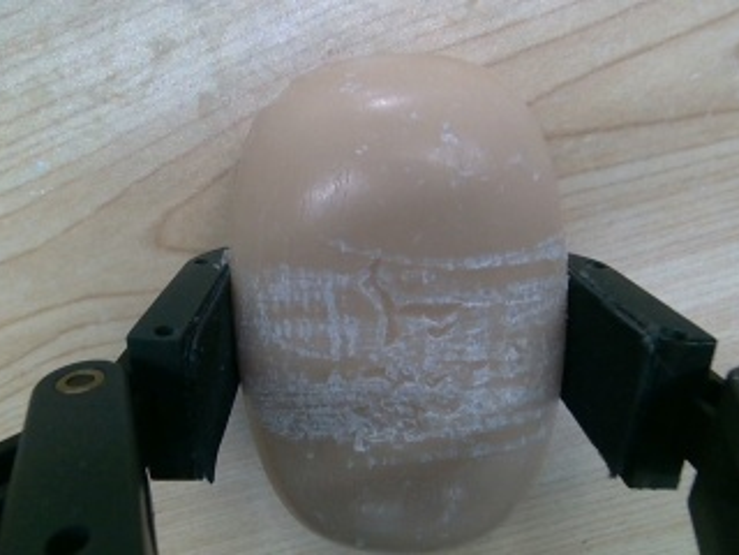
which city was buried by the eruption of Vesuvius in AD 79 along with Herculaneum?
Pompeii was buried in that eruption.
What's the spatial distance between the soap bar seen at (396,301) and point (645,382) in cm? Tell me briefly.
Looks like 3.4 cm.
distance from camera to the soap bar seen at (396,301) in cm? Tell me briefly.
The soap bar seen at (396,301) sits about 6.9 cm away.
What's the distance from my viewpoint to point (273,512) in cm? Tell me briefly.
Roughly 11.5 cm.
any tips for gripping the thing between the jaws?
Squeeze it evenly on both sides with moderate force, since its smooth surface could slip.
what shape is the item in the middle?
It's a rounded oval, longer than it is wide.
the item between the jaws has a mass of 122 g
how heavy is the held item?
122 g
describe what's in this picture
A tan, soap-like bar with whitish, scuffed marks across it sits between two black gripper jaws above a light wood-grain surface.
